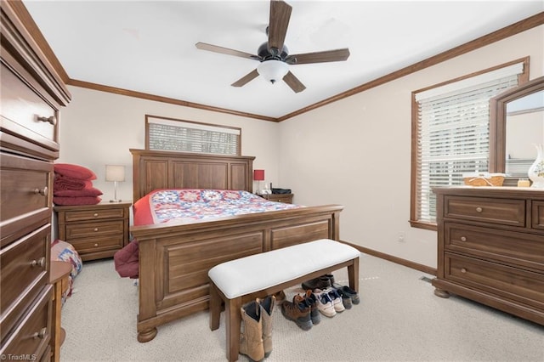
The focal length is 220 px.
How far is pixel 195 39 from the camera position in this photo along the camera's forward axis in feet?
7.57

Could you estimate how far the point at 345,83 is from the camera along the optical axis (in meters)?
3.40

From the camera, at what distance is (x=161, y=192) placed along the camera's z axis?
3482 mm

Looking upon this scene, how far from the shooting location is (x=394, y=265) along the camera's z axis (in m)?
2.92

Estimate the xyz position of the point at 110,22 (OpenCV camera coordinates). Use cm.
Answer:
(-149, -146, 206)

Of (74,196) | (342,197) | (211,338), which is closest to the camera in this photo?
(211,338)

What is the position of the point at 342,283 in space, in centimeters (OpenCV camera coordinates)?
(75, 110, 241)

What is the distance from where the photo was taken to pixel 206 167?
4285 mm

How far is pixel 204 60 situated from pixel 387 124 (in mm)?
2554

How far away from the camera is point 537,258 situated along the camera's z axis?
1641 millimetres

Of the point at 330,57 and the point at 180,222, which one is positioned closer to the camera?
the point at 180,222

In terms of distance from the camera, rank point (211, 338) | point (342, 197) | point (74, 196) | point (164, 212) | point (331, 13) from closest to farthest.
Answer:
point (211, 338) < point (331, 13) < point (164, 212) < point (74, 196) < point (342, 197)

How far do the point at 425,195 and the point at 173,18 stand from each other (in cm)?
336

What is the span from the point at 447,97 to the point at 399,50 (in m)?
0.80

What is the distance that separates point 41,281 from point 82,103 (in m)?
3.63

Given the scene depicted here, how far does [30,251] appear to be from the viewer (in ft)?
2.31

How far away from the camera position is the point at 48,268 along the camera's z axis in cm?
85

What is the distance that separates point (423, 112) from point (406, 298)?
2194mm

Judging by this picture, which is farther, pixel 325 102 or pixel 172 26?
pixel 325 102

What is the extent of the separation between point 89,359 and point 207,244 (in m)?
0.96

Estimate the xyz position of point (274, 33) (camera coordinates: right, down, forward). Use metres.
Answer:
(0.02, -1.17, 1.79)

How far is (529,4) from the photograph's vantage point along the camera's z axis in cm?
187

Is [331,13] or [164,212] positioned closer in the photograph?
[331,13]
